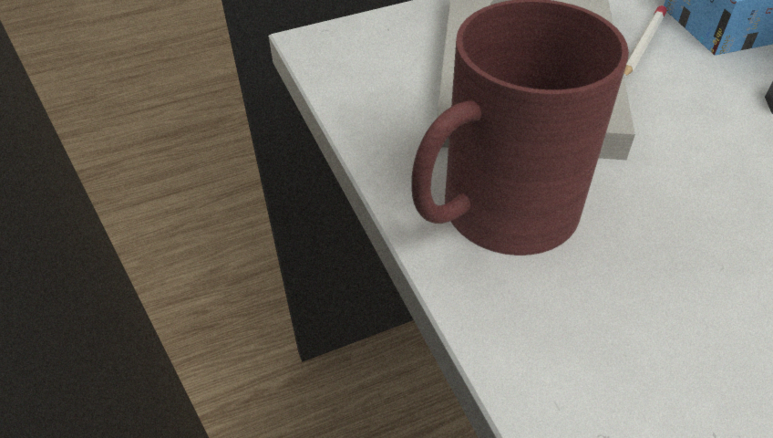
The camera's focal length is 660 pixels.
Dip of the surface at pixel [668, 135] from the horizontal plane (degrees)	0
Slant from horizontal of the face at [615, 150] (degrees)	90
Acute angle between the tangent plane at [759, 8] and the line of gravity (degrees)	0
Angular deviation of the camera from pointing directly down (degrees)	42
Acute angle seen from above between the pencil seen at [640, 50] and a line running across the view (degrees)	60
